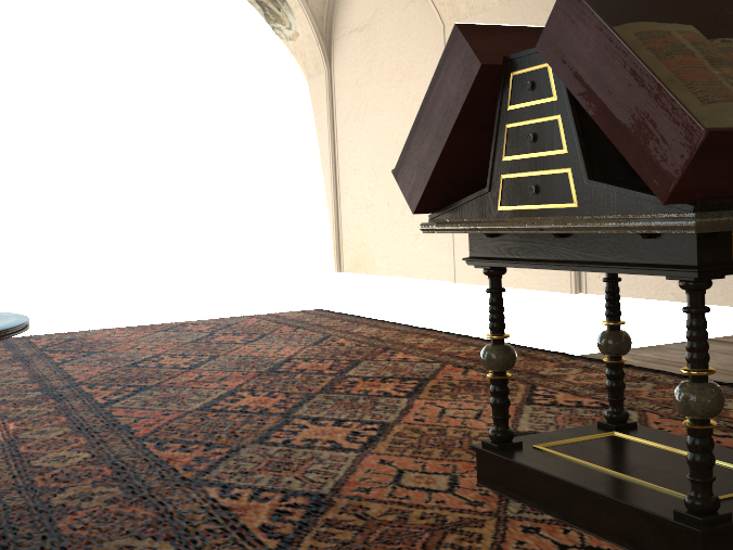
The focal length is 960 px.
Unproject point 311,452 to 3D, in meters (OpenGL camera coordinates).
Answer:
(-0.28, -0.91, -4.96)

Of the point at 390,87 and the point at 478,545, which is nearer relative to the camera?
the point at 478,545

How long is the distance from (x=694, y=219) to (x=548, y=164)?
0.76m

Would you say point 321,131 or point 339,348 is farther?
point 321,131

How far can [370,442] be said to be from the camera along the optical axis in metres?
5.13

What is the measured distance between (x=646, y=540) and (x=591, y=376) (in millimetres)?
3508

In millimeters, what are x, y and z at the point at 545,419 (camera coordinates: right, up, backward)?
(1014, -815, -5485)

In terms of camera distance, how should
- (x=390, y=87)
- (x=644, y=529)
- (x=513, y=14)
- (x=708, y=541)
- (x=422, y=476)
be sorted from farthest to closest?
(x=390, y=87), (x=513, y=14), (x=422, y=476), (x=644, y=529), (x=708, y=541)

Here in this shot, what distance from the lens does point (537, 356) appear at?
7.76m

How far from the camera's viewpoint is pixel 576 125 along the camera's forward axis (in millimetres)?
3298

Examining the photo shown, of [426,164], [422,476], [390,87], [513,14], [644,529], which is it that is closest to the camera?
[644,529]

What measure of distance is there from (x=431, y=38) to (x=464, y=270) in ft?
13.1

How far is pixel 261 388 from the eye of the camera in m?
6.83

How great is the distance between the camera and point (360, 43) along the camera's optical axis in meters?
18.6

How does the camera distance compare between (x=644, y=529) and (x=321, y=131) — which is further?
(x=321, y=131)

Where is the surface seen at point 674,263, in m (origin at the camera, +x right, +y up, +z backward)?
(0.99, 0.04, -3.10)

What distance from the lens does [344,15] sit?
62.8 ft

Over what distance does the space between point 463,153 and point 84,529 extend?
2.18 m

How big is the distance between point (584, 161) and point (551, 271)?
10397mm

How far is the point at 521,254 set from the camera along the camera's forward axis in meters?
3.86

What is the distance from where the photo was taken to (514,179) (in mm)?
3651

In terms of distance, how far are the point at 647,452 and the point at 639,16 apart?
6.01 feet

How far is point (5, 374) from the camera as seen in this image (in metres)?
8.04
